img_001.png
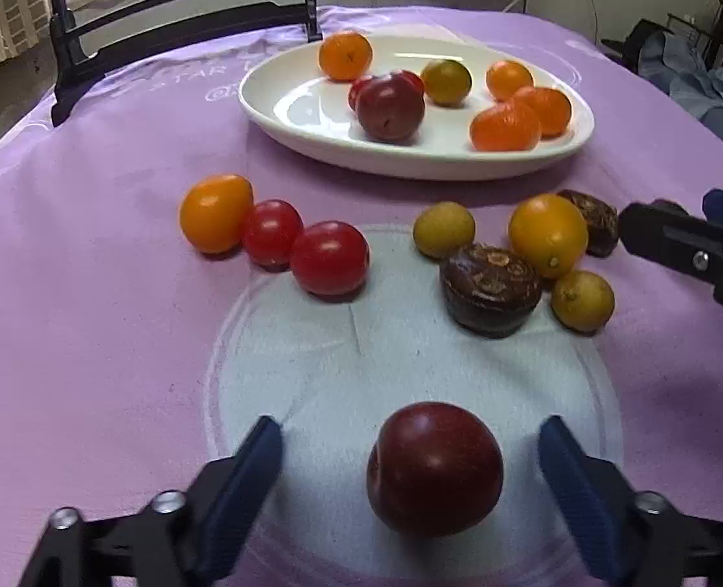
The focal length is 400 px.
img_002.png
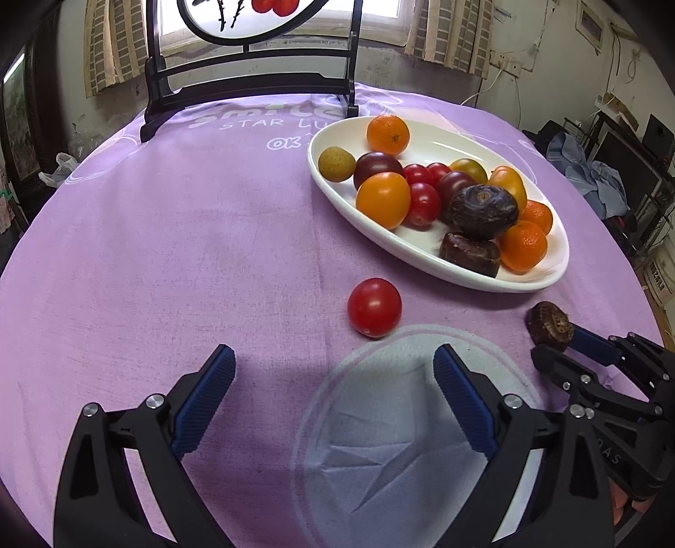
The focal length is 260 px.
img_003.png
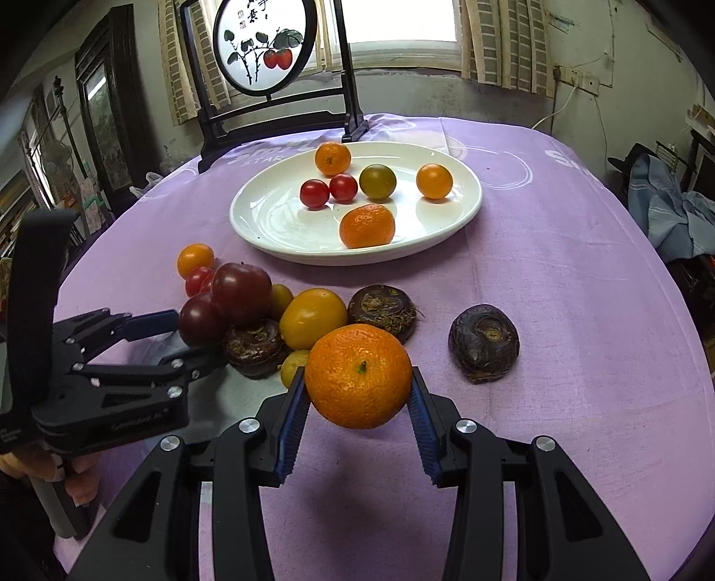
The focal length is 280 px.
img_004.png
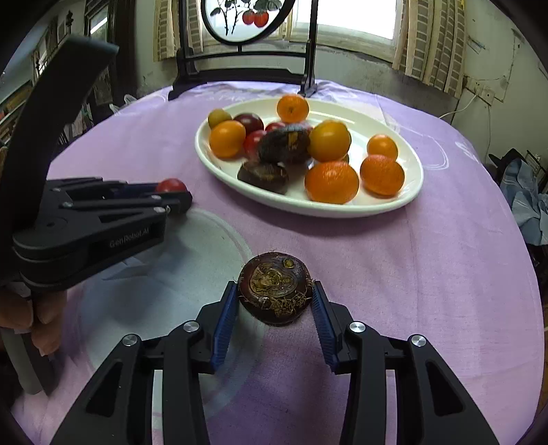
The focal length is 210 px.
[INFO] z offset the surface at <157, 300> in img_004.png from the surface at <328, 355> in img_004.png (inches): 2
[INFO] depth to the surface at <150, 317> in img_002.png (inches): 5
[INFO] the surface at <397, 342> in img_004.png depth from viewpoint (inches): 3
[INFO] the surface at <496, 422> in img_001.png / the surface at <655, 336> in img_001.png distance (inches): 4
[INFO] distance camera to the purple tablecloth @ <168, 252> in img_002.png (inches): 6
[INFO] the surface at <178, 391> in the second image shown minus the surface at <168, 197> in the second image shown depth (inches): -5
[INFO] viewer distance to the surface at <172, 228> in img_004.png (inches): 6
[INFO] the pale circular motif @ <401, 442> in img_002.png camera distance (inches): 4
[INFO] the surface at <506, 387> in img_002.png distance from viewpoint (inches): 5
